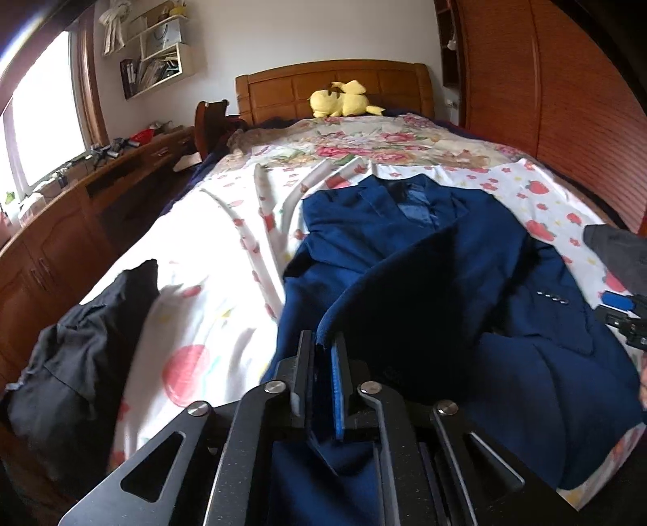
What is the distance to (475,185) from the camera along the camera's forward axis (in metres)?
0.49

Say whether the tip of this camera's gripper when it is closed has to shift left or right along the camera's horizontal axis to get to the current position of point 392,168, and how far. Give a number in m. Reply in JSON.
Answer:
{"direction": "right", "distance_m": 0.190}

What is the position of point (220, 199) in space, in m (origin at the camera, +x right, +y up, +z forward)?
(-0.239, 0.181, 0.559)

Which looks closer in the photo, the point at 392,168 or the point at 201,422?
the point at 201,422

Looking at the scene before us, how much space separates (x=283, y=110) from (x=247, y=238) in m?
1.59

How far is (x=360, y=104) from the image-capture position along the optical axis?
1.35 metres

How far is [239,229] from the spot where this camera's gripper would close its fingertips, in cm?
30.4

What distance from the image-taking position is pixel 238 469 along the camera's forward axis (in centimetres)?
4.3

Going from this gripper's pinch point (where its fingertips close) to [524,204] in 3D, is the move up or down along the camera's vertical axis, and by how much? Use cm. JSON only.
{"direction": "up", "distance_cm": 18.1}

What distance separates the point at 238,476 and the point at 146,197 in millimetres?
1285

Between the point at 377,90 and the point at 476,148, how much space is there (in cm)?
104.5

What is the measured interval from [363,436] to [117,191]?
1.20 meters

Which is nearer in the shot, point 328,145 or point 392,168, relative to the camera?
point 392,168

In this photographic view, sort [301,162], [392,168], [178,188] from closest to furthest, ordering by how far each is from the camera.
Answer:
[392,168], [301,162], [178,188]

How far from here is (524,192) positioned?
43.7 centimetres

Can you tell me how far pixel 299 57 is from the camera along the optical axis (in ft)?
4.35

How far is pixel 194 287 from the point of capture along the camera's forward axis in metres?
0.29

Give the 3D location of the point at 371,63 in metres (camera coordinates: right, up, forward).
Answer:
(0.370, 1.505, 1.310)

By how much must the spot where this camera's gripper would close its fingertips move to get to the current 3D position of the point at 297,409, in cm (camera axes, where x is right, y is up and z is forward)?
(-0.7, -0.7, -6.0)

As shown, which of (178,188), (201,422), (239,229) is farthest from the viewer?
(178,188)

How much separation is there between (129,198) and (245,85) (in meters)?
1.20

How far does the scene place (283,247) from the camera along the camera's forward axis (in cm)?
34.1

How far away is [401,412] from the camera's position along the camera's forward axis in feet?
0.21

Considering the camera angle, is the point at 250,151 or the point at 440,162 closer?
the point at 440,162

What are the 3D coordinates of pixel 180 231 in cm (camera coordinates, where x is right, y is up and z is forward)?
(-28.3, 8.8, 45.5)

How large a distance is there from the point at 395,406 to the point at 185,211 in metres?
0.63

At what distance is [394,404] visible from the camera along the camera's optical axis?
6.8 centimetres
